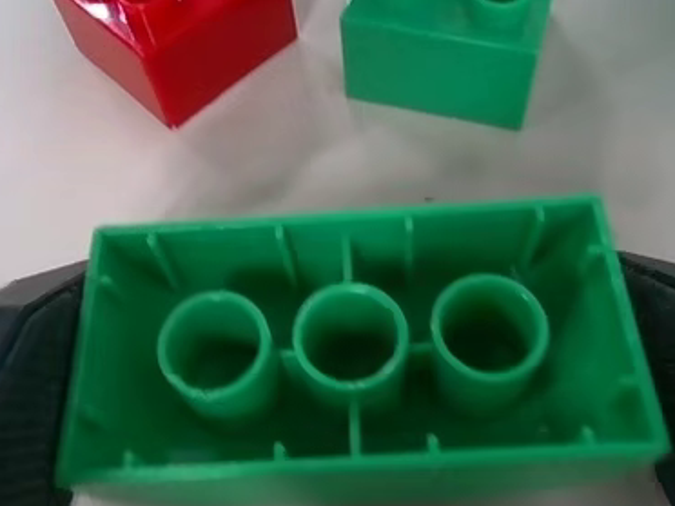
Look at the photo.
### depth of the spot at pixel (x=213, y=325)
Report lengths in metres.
0.085 m from the camera.

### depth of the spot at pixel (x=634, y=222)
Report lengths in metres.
0.109 m from the camera.

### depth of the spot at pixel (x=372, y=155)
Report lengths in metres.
0.122 m from the camera.

